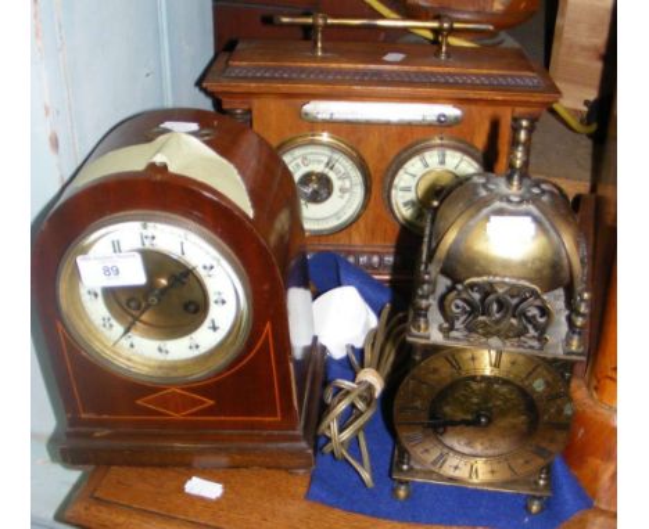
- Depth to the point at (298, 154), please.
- 1.173 m
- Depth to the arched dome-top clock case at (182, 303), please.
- 0.923 m
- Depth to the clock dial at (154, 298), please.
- 0.911 m
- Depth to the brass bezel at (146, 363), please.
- 0.945 m
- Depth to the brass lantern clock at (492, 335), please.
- 0.909 m
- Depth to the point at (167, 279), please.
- 0.908 m
